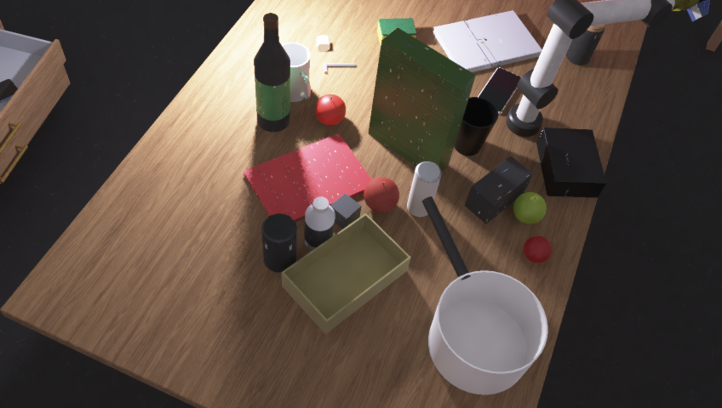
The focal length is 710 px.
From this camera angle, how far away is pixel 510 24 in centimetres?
186.0

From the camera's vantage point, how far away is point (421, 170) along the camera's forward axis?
1411 millimetres

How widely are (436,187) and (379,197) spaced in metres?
0.120

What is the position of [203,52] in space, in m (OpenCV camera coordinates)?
(-0.607, -0.588, 2.727)

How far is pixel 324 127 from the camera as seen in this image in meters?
1.627

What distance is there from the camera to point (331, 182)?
1.529m

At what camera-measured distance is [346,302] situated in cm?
137.7

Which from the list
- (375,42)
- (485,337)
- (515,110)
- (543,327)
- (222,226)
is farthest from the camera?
(375,42)

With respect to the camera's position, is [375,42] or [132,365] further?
[375,42]

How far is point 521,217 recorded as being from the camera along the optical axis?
148.9cm

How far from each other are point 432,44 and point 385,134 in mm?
366

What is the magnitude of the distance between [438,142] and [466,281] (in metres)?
0.316

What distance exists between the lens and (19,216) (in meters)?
2.248

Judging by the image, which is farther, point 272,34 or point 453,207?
point 453,207

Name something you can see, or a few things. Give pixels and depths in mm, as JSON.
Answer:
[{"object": "can", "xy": [423, 187], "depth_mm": 1416}, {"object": "bottle", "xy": [272, 79], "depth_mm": 1467}, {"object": "box", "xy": [498, 189], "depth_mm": 1476}]

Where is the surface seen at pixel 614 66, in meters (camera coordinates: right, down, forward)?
(0.656, -0.356, 1.826)

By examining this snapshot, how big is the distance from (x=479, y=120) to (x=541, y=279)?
392 mm

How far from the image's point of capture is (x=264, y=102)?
5.019 feet
